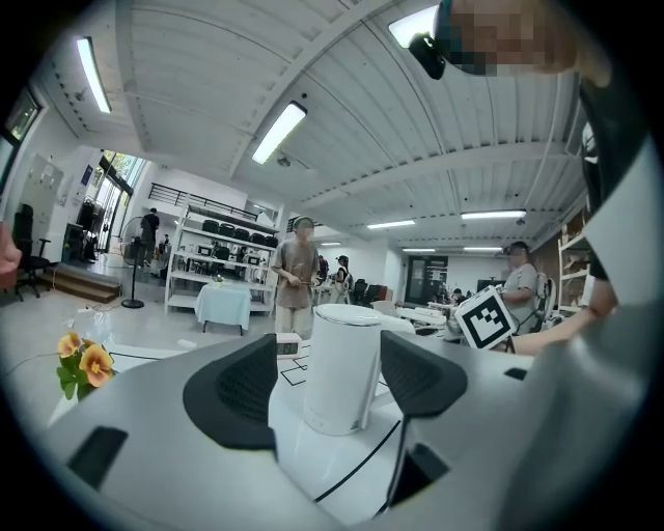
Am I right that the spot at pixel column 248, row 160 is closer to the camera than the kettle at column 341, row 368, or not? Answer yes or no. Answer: No.
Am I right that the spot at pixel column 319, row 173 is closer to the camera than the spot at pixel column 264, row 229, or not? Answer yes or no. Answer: Yes.
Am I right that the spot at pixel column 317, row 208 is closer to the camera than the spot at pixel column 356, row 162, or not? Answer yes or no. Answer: No.
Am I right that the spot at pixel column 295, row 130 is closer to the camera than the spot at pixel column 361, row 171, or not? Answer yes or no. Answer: Yes.
